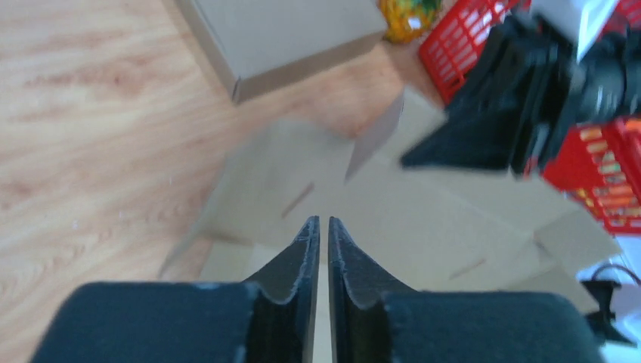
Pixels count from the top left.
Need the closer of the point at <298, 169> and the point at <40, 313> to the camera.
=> point at <298, 169>
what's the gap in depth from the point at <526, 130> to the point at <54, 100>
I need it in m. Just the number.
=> 0.150
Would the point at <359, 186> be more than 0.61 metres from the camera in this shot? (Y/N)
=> N
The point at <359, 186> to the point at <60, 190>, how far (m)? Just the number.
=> 0.324
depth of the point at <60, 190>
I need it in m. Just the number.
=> 0.352
